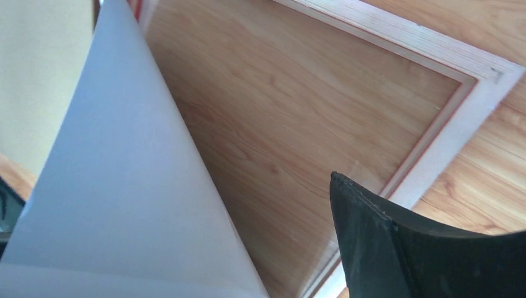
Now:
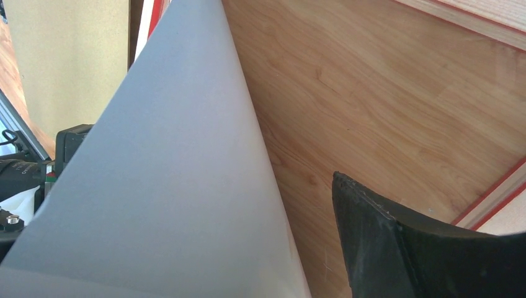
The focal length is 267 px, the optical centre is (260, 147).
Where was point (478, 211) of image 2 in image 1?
[397, 178]
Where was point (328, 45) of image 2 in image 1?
[279, 56]
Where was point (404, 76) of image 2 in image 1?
[338, 80]
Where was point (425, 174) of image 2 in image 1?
[359, 154]
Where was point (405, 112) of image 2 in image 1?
[341, 108]
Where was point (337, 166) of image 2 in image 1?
[293, 155]
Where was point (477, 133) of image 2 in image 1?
[391, 120]
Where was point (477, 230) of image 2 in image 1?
[396, 191]
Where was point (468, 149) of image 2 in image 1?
[386, 133]
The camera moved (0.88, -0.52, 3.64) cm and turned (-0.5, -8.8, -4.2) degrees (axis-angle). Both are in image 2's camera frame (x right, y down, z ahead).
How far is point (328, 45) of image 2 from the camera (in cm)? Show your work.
Match in image 1: (279, 56)
Lens distortion: small
Without the rotation = (279, 56) rotated by (0.5, 8.8, 4.2) degrees = (328, 54)
Disparity in y = 54 - 45 = 9 px, too small to triangulate
Estimated depth ≈ 18.6 cm
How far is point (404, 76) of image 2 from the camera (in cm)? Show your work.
Match in image 1: (338, 80)
Lens distortion: small
Without the rotation = (338, 80) rotated by (0.5, 8.8, 4.2) degrees = (390, 81)
Disparity in x = 390 - 404 = -14 px
Pixels from centre = 390 - 260 = 130 px
Depth = (focal length · move right - pixels from centre · move ahead) / disparity = (267 · 0.88 - 130 · 3.64) / (-14) = (234.96 - 473.2) / (-14) = -238.24 / (-14) = 17.0 cm
